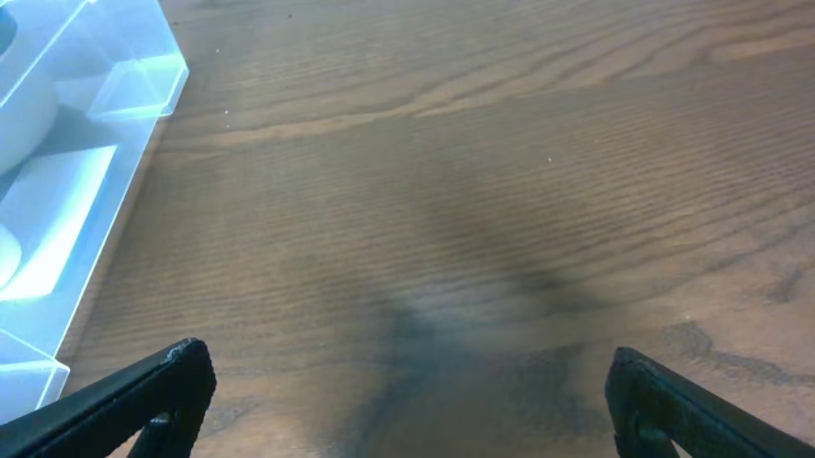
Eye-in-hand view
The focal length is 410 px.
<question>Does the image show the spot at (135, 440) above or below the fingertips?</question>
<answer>below</answer>
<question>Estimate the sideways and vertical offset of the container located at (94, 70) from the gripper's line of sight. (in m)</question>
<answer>left: 0.281 meters and up: 0.047 meters</answer>
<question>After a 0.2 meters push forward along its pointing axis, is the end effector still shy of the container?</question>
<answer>yes</answer>
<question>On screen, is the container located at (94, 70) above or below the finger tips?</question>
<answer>above</answer>
